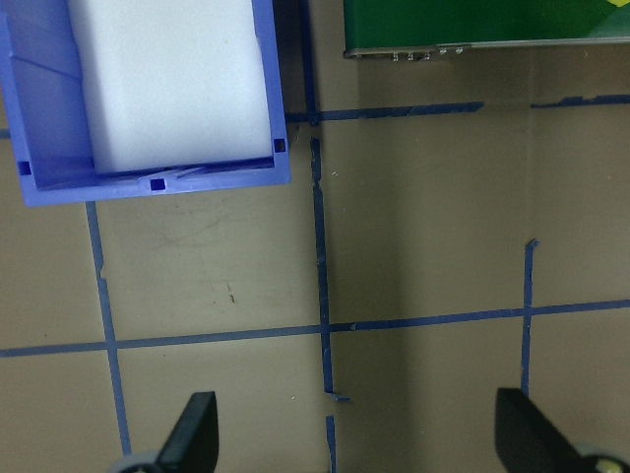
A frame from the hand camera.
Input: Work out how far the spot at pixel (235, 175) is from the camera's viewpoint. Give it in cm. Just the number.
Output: 35.1
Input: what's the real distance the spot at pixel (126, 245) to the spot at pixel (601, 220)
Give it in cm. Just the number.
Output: 53.5
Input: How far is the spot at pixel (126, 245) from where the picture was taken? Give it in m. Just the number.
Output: 0.495
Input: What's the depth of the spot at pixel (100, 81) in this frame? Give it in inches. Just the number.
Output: 17.0
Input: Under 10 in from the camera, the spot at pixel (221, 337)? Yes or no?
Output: No
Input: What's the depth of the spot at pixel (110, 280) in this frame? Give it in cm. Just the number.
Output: 50.2
